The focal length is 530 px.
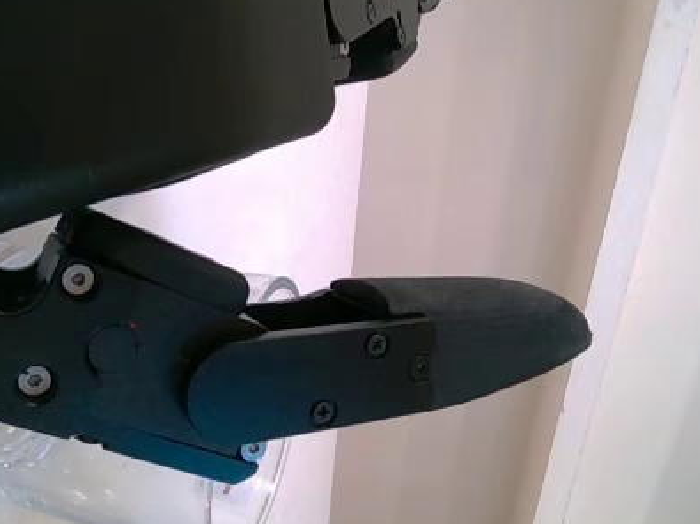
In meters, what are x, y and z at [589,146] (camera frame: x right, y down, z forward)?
(0.192, -0.095, 0.470)

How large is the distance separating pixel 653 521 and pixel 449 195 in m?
0.35

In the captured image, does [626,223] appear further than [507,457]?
No

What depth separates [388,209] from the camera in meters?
0.51

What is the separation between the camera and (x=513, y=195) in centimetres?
48.8

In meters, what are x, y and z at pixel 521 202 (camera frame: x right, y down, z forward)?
(0.146, -0.052, 0.488)

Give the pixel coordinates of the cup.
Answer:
(169, 507)

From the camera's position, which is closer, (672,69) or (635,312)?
(672,69)

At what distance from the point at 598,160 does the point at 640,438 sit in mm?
253

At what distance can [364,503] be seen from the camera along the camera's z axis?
598 mm

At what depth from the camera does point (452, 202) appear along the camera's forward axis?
1.634 ft

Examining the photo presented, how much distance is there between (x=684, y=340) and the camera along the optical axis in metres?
0.50

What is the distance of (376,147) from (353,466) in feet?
1.13

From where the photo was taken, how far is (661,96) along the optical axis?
36.7 centimetres

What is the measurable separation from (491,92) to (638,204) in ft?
0.49

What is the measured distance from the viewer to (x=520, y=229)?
0.49m

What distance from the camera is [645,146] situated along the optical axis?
0.38 metres

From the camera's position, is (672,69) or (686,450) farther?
(686,450)
